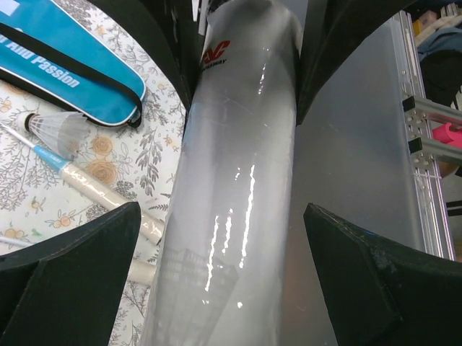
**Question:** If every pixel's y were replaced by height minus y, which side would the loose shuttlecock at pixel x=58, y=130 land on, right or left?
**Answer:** Left.

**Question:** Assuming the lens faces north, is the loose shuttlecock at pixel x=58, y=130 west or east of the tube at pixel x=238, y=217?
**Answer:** West.

